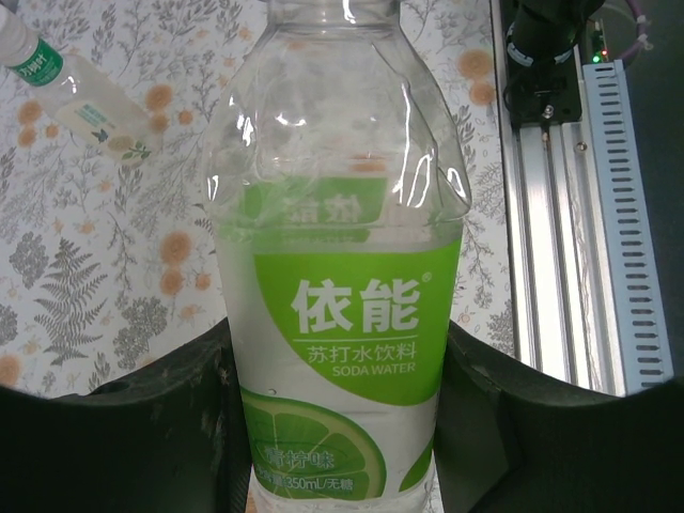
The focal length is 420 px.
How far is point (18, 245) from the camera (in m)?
0.537
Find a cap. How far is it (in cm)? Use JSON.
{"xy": [17, 36], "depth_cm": 35.5}
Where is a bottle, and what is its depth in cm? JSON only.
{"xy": [338, 191], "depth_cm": 7.9}
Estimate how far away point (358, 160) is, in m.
0.080
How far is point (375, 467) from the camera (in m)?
0.103
